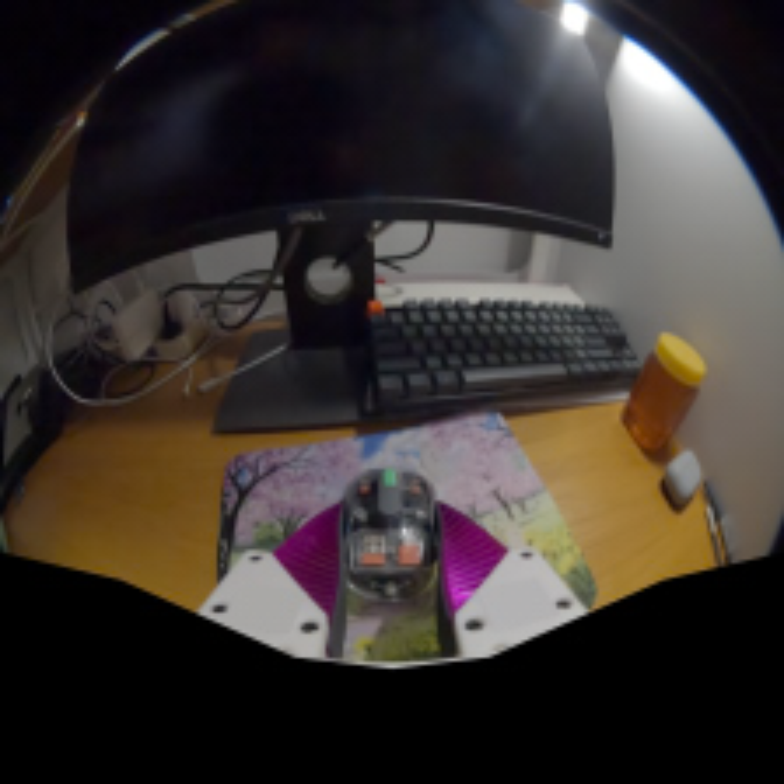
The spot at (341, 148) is twenty-four centimetres above the table.
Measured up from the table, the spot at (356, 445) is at zero centimetres.
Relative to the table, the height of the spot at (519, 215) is nineteen centimetres.
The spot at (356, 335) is three centimetres above the table.
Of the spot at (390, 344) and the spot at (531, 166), the spot at (531, 166) is higher.
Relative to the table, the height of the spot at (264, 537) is zero centimetres.
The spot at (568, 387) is three centimetres above the table.
